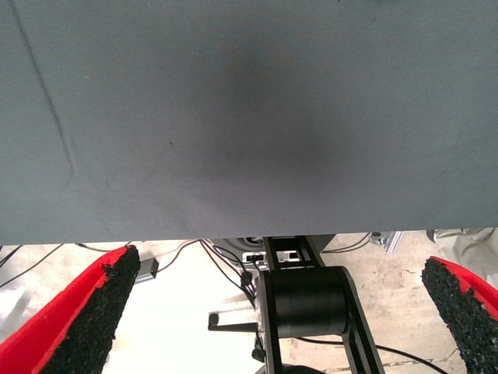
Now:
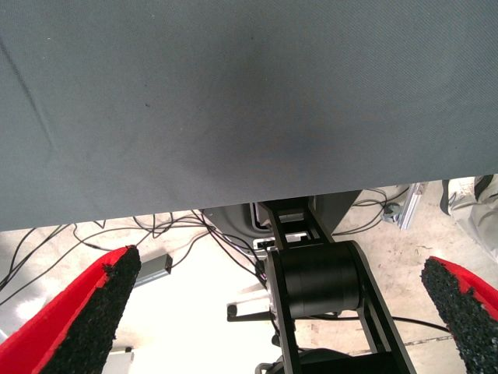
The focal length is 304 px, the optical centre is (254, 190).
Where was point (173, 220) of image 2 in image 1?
hidden
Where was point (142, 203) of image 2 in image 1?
[153, 230]
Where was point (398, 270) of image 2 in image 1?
[380, 292]
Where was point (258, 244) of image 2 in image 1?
[247, 257]
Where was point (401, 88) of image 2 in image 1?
[409, 147]
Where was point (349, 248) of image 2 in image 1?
[339, 274]
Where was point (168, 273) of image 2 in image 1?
[153, 277]
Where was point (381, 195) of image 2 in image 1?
hidden
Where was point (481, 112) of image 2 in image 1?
[479, 174]
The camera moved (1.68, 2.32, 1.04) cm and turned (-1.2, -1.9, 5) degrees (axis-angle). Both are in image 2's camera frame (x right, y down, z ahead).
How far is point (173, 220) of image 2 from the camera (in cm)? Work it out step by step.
Same point in image 1: hidden, so can't triangulate
Estimated depth ~ 128.0 cm
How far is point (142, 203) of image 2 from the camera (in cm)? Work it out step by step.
Same point in image 1: (153, 230)
Lens distortion: small
With the camera's turn undone = (153, 230) rotated by (1.2, 1.9, -5) degrees = (168, 231)
Disparity in y = 231 - 203 = 28 px
Pixels from centre = 231 - 190 = 41 px
Depth = (focal length * move down - pixels from centre * move ahead) / disparity = (304 * 2.32 - 41 * 1.04) / 28 = (705.28 - 42.64) / 28 = 662.64 / 28 = 23.7 cm
